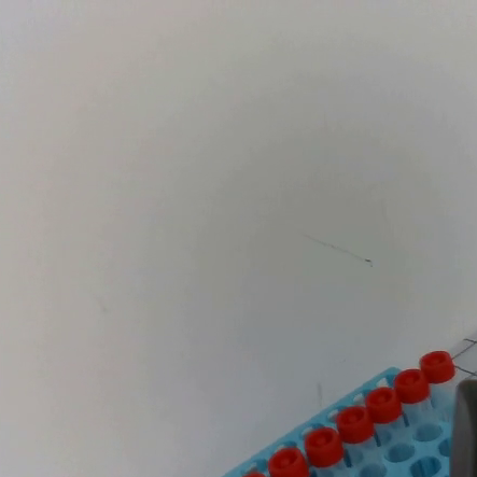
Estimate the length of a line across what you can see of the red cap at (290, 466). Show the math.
True size ≈ 2.6 cm
Opposite edges: (271, 474), (305, 462)
Size in pixels = √((305 - 271)² + (474 - 462)²) = 36 px
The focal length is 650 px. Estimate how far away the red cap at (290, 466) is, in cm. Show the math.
Distance from the camera = focal length × true size / size in pixels = 650 × 2.6 / 36 = 46.9 cm
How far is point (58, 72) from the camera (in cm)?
49.6
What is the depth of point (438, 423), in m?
0.553
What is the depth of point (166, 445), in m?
0.590
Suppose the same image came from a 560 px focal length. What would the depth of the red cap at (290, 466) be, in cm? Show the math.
Distance from the camera = focal length × true size / size in pixels = 560 × 2.6 / 36 = 40.4 cm
